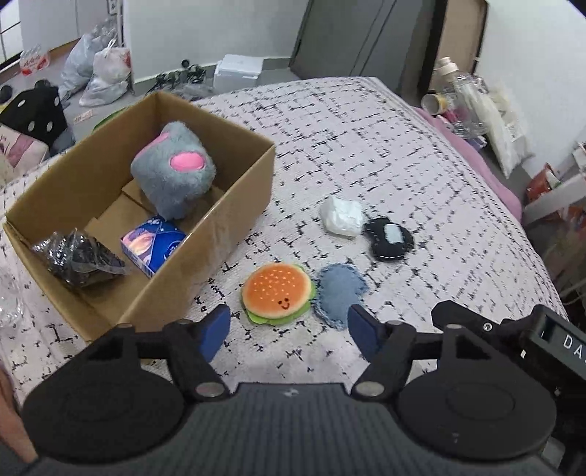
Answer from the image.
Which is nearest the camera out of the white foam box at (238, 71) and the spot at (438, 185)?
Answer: The spot at (438, 185)
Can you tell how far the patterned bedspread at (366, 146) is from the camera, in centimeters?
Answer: 38.0 centimeters
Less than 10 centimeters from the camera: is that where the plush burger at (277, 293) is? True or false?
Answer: False
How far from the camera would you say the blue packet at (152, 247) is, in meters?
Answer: 0.212 meters
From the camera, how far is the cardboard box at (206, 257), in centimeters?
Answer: 19.4 centimeters
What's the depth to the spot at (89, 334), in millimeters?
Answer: 111 millimeters
